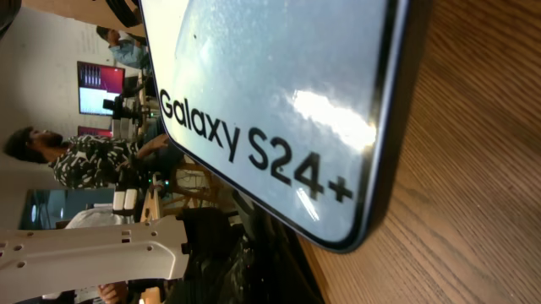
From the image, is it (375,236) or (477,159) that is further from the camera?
(375,236)

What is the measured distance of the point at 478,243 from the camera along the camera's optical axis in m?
0.22

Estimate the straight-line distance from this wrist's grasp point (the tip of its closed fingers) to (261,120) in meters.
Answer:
0.06

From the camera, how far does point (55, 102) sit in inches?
116.65

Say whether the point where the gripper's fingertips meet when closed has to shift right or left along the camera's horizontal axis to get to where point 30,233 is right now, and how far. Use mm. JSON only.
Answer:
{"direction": "left", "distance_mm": 244}

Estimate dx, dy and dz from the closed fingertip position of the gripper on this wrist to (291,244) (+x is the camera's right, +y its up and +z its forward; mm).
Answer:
(35, -107, 319)

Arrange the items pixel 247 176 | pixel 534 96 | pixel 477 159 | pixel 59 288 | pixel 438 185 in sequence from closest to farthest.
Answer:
pixel 247 176, pixel 534 96, pixel 477 159, pixel 438 185, pixel 59 288

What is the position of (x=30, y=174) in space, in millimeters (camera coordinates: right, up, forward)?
(-2811, -279, 3215)

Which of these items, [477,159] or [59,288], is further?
[59,288]

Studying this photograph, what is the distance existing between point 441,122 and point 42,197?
4255 millimetres

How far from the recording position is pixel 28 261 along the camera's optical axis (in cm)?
25.5

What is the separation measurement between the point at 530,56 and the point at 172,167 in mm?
2002

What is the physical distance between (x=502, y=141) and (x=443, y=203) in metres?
0.07

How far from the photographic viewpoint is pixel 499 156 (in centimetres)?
20.7

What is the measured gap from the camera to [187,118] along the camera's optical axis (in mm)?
82

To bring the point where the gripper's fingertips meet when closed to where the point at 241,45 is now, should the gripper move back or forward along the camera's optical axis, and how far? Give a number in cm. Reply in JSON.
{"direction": "back", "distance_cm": 3.9}

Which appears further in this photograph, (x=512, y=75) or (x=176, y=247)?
(x=176, y=247)

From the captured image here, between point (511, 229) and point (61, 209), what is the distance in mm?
4267

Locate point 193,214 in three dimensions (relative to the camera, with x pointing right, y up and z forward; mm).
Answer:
(-100, -84, 365)

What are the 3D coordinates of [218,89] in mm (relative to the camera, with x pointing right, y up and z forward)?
(-12, 15, 65)

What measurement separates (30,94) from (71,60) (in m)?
0.59

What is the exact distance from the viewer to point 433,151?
25.0 centimetres

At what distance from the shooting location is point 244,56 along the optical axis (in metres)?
0.06

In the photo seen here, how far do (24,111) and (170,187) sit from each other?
2.30 meters

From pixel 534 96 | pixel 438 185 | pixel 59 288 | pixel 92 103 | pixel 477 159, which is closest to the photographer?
pixel 534 96

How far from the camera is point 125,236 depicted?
30.7cm

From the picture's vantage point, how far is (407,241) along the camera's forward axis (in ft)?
0.88
